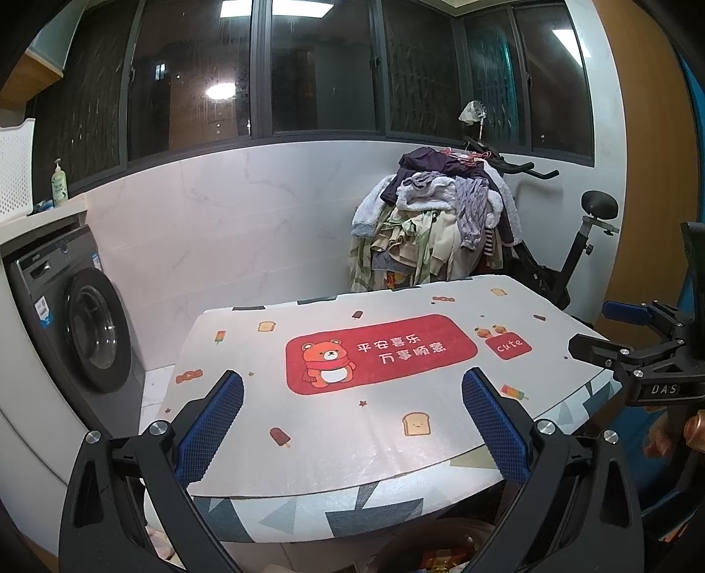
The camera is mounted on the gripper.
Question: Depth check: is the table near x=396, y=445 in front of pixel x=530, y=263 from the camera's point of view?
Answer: Yes.

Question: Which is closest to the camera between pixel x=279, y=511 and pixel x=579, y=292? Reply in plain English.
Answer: I'd say pixel x=279, y=511.

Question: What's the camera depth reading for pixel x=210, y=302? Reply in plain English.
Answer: Roughly 119.4 centimeters.

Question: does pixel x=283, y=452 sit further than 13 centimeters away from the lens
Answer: Yes.

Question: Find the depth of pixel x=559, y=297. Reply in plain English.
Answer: I'd say 107.4 centimeters.

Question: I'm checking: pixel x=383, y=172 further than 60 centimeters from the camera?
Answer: Yes.

